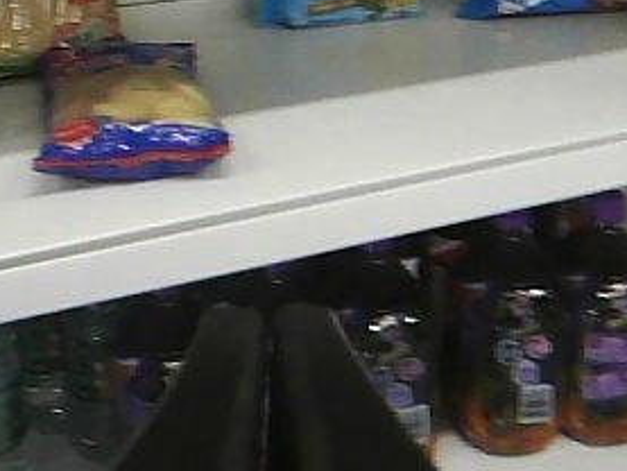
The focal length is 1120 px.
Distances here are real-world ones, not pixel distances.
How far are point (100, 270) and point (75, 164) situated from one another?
0.250 ft

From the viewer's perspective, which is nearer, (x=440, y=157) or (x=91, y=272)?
(x=91, y=272)

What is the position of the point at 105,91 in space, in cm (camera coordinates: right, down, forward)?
(-13.4, -9.2, 71.4)

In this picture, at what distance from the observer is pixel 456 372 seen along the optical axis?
0.924 meters

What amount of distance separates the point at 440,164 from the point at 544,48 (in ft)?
0.799

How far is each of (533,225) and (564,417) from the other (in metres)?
0.156

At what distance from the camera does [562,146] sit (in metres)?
0.732

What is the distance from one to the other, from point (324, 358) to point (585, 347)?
0.826 m

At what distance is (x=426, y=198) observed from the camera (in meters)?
0.690

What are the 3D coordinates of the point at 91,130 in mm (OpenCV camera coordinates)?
(-132, -62, 662)

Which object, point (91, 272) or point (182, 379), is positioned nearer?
point (182, 379)

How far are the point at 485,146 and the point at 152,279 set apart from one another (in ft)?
0.787

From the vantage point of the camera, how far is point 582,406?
929mm

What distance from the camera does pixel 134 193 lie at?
0.661 metres

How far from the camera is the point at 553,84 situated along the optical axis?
0.828m

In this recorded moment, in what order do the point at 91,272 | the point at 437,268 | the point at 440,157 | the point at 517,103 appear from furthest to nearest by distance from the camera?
the point at 437,268
the point at 517,103
the point at 440,157
the point at 91,272

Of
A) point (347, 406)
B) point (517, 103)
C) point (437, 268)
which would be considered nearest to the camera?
point (347, 406)

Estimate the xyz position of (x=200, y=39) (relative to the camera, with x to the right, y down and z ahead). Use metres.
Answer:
(-0.092, -0.160, 0.907)

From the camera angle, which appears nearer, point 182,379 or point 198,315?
point 182,379

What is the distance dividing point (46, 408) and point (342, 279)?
264mm

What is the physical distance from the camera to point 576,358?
0.907 metres

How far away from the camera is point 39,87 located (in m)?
0.820

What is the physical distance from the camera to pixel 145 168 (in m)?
0.667
